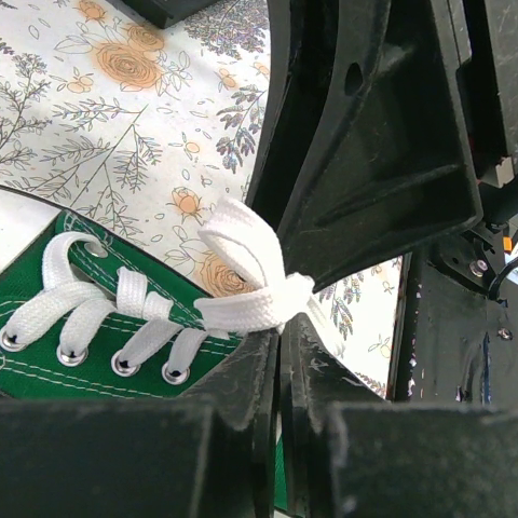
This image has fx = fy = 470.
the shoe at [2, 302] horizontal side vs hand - left
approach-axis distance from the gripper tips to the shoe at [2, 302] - 7 millimetres
